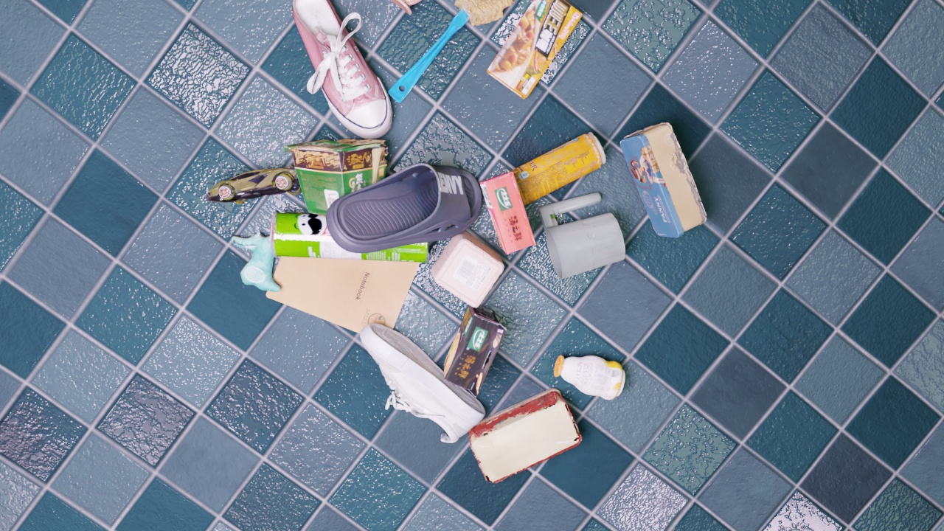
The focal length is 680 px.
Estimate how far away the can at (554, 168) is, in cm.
104.9
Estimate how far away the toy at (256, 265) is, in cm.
105.9
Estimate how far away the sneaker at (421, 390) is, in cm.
106.9
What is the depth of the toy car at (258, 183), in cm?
102.4
